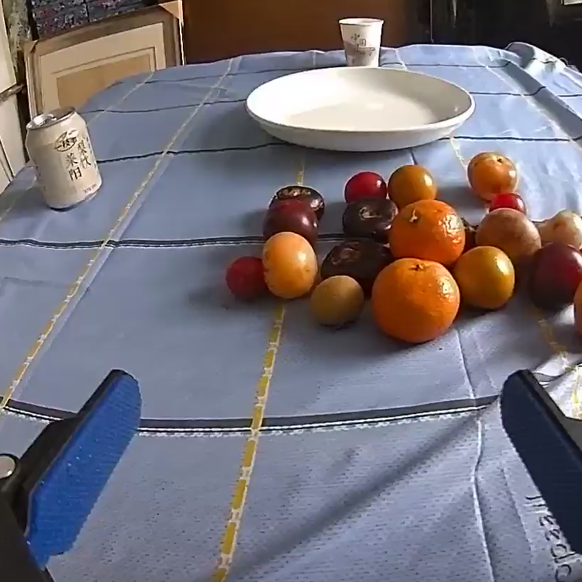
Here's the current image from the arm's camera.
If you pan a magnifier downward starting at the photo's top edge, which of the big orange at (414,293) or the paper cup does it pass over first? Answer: the paper cup
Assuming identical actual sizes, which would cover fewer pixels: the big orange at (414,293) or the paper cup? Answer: the paper cup
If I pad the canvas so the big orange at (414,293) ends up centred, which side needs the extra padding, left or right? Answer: right
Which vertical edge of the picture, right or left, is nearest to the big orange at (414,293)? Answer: right
